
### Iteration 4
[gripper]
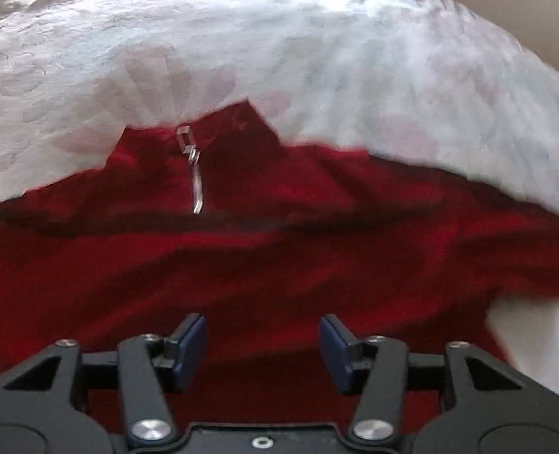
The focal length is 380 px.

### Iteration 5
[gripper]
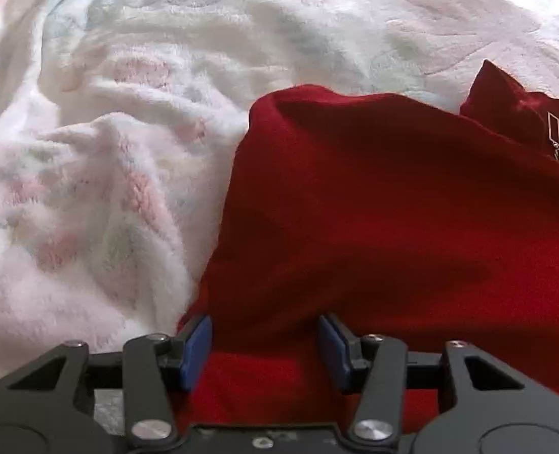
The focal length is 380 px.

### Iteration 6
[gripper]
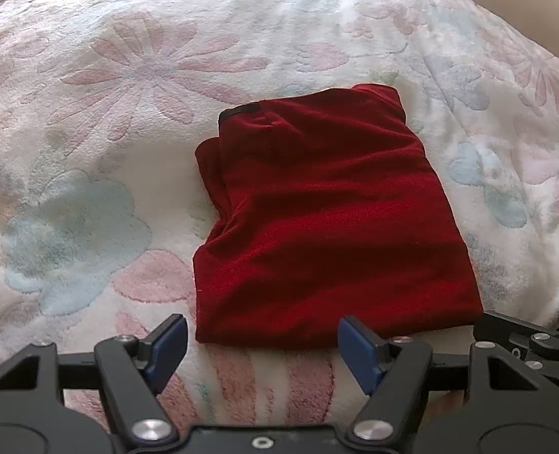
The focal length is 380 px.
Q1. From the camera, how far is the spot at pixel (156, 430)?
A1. I'd say 59 millimeters.

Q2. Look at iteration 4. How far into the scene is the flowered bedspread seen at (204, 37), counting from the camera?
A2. The flowered bedspread seen at (204, 37) sits about 596 millimeters away.

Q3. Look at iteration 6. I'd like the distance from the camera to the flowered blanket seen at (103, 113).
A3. Estimated at 483 millimeters.

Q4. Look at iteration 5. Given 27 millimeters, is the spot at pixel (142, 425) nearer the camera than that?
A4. No

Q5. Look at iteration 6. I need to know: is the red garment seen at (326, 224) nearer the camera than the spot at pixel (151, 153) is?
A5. Yes

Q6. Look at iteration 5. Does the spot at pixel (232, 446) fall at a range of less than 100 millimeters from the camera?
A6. Yes

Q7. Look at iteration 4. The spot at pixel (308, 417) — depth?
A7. I'd estimate 219 millimeters.

